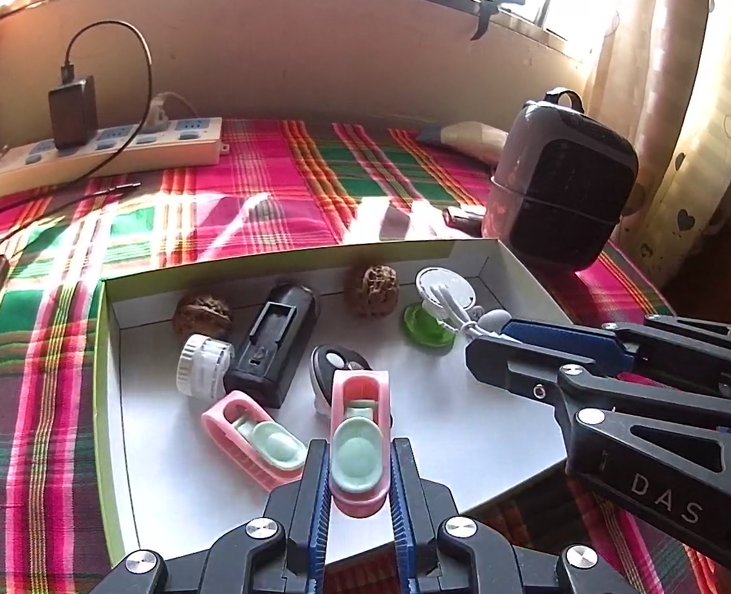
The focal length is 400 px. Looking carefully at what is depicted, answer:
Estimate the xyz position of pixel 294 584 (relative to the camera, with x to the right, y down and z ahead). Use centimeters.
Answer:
(-1.4, 5.4, 6.0)

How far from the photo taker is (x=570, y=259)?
299mm

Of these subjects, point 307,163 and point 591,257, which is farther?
point 307,163

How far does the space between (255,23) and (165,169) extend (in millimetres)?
239

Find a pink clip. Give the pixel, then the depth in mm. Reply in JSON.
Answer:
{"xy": [359, 447], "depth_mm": 103}

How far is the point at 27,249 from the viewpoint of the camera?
213 millimetres

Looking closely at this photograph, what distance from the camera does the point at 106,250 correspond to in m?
0.226

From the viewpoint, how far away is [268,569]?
0.064 meters

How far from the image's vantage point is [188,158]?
0.321 m

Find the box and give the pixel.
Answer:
(114, 428)

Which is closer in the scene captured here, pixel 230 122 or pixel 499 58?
pixel 230 122

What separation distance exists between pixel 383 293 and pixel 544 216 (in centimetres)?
15.3

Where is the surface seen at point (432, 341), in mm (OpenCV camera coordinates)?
(37, 24, 217)

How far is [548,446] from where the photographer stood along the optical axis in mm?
185

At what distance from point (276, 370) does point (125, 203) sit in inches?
8.47

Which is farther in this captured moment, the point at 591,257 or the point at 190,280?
the point at 591,257

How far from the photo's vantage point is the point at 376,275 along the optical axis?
211mm

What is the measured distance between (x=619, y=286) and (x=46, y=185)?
56.9 centimetres

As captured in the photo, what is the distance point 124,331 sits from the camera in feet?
0.591
